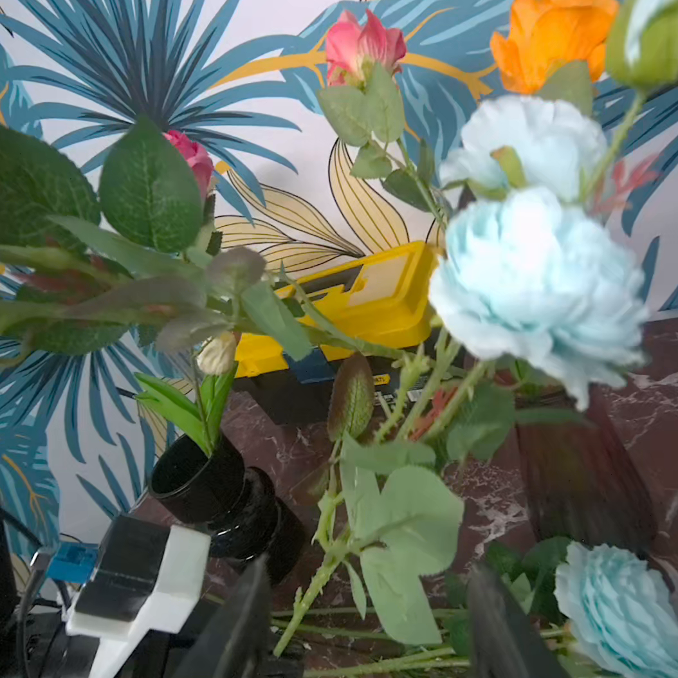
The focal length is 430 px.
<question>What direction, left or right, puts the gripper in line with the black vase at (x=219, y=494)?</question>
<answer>left</answer>
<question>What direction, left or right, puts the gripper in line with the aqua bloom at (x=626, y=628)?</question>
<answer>right</answer>
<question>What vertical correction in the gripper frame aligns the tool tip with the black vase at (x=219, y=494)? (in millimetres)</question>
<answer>down by 263</answer>
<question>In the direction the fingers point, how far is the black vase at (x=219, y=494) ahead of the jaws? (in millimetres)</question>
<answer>281</answer>
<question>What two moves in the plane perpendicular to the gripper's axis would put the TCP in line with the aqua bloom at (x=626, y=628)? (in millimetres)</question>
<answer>right by 136 and down by 143</answer>
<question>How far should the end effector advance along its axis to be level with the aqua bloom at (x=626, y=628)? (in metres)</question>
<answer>0.078</answer>
